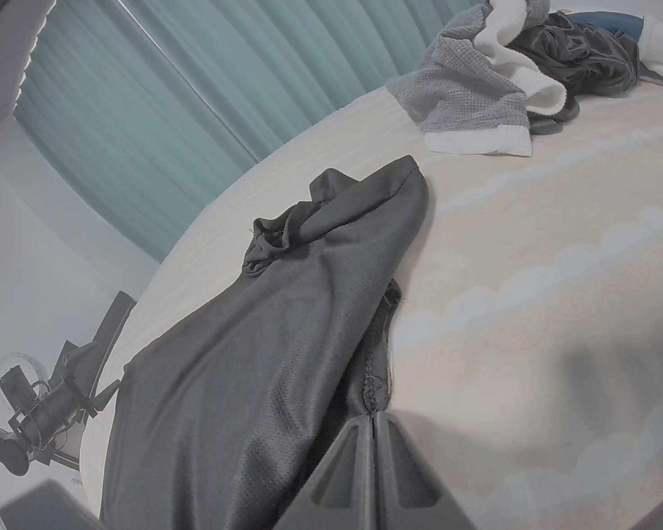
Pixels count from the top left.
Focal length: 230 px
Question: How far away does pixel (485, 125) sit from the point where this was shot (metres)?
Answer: 0.150

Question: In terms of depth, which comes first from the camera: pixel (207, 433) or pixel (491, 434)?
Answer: pixel (491, 434)

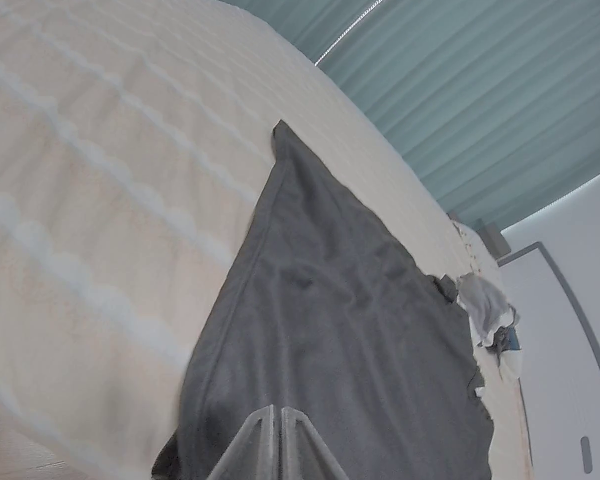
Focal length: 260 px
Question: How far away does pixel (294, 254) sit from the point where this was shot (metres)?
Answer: 0.227

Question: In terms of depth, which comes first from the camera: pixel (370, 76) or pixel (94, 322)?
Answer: pixel (94, 322)

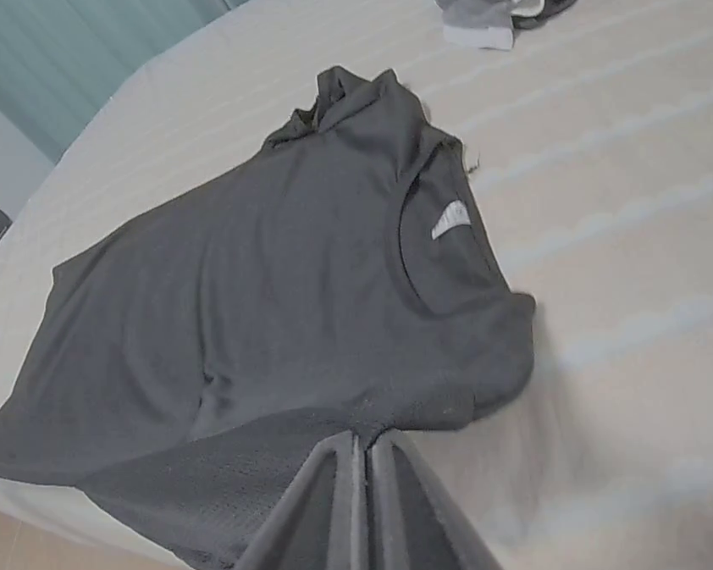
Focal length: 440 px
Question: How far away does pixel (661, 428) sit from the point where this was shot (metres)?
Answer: 0.181

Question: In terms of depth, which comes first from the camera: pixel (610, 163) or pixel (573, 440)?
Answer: pixel (573, 440)

